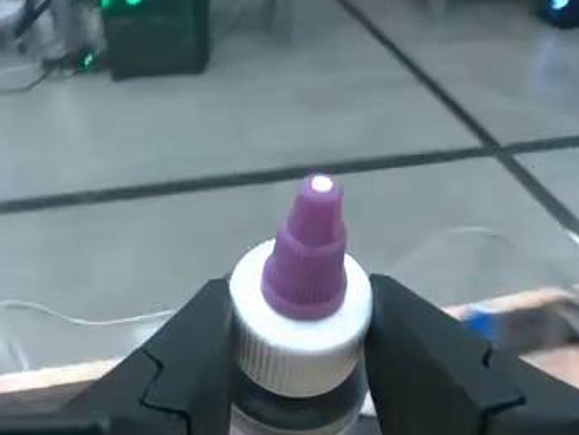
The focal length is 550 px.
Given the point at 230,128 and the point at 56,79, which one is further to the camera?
the point at 56,79

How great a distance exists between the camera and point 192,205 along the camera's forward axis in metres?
1.882

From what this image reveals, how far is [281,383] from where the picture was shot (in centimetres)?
9.9

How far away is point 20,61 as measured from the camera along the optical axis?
2.814m

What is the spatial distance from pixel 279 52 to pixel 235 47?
0.255 metres

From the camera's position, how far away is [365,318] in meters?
0.095

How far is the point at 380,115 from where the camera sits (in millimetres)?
2417

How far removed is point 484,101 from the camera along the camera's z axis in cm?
255.6

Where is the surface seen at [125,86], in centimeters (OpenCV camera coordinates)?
(-81.1, -64.4, 260.7)

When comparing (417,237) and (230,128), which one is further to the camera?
(230,128)

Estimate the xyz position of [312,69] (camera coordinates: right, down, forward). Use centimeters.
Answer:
(11.5, -76.0, 279.0)

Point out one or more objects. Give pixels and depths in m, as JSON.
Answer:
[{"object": "small bottle", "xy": [299, 289], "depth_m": 0.093}, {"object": "nozzle", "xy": [311, 242], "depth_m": 0.089}]

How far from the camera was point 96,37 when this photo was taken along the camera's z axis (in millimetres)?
2780

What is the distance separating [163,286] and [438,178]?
1088 millimetres

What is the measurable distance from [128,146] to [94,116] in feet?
1.101

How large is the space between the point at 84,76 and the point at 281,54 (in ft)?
3.397

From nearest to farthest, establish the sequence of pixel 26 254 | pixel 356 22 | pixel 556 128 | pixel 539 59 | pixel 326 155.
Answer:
1. pixel 26 254
2. pixel 326 155
3. pixel 556 128
4. pixel 539 59
5. pixel 356 22

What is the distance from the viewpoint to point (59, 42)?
2.860 metres
